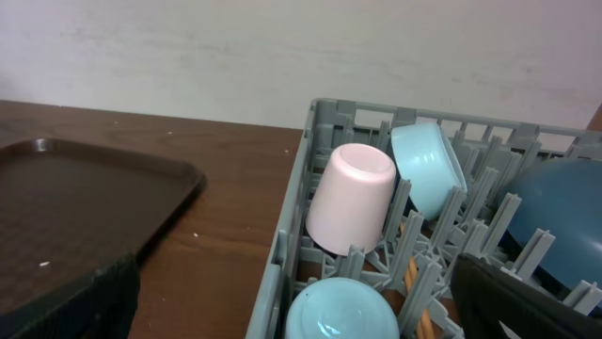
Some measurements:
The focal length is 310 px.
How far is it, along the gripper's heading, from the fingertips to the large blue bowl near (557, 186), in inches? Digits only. 7.7
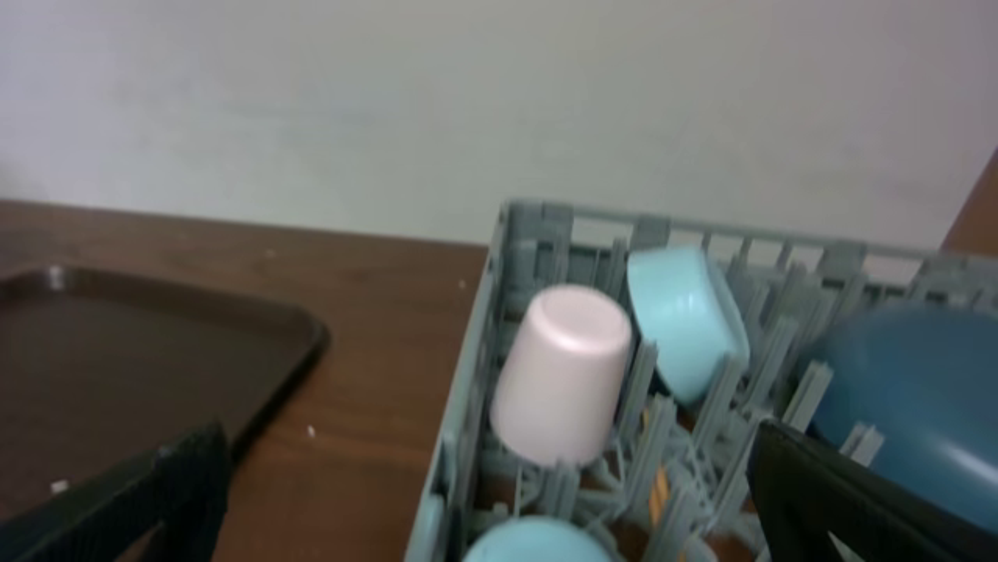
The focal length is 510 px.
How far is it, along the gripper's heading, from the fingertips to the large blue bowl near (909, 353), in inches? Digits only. 7.6
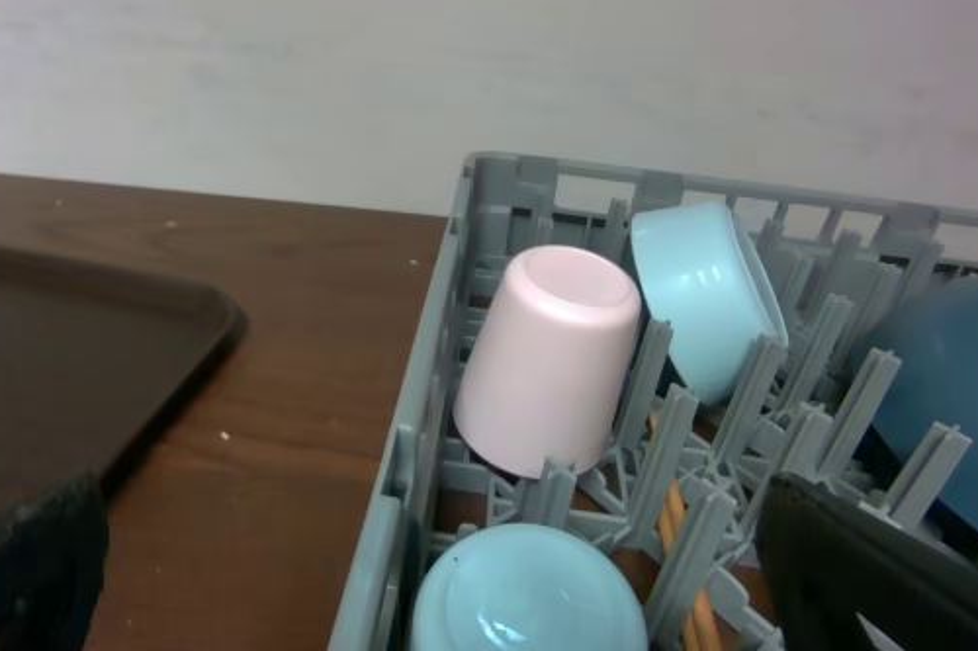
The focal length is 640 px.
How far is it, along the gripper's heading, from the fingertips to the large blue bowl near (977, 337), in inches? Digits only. 7.7
